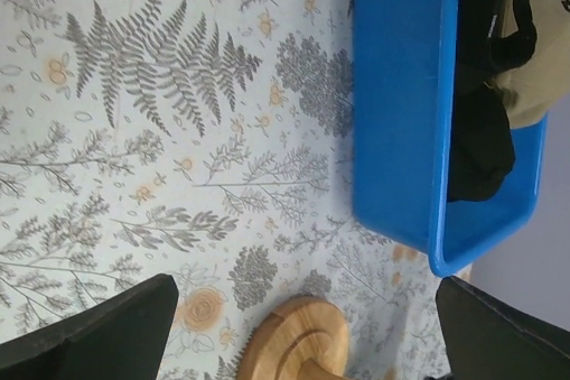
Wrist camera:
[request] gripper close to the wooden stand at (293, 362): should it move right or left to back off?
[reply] right
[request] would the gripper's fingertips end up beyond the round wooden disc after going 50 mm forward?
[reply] no
